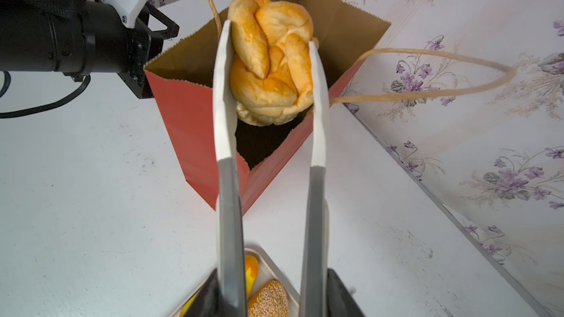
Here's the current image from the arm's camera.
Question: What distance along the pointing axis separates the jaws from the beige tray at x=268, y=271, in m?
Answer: 0.183 meters

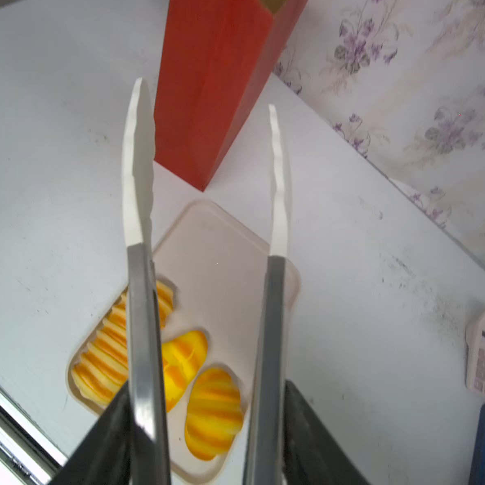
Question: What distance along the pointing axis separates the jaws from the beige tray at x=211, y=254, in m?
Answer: 0.312 meters

